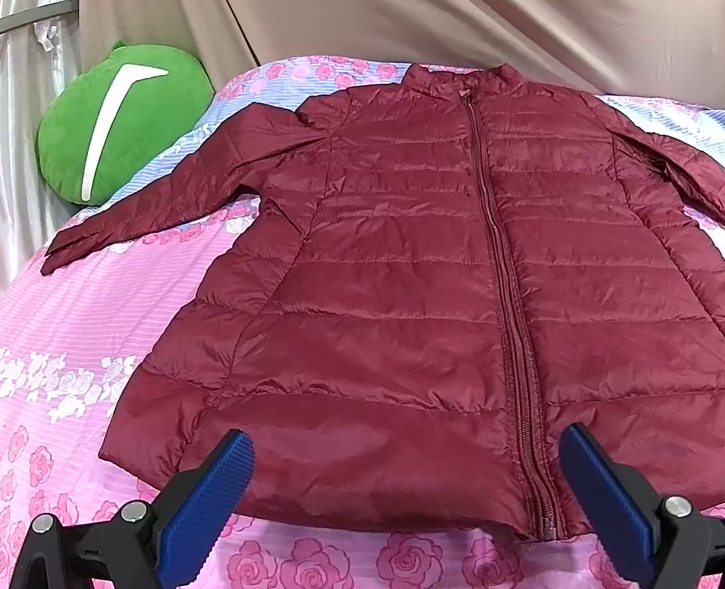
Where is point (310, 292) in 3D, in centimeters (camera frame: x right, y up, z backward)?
(-3.9, 0.2, -28.8)

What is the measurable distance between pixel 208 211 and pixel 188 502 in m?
0.443

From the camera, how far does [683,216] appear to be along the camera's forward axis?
0.311 metres

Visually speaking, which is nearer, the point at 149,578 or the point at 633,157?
the point at 149,578

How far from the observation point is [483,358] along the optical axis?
217mm

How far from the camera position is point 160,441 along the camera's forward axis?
19.6cm

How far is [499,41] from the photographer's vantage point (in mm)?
539

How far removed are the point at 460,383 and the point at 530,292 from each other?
0.105 m

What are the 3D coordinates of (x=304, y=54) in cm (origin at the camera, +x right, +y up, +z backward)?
(-12.4, 46.5, -63.4)

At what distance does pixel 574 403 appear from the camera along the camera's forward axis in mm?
181

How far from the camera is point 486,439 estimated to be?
178 millimetres

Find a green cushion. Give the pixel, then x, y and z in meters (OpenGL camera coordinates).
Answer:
(120, 120), at (-0.462, 0.331, -0.559)

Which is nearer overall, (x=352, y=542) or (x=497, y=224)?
(x=352, y=542)

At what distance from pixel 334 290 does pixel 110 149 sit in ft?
1.964

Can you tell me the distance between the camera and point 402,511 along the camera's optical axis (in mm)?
144

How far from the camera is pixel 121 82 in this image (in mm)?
549

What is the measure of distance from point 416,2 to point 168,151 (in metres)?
0.504

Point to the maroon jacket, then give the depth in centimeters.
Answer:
[436, 287], 27.5 centimeters

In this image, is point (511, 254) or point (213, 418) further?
point (511, 254)
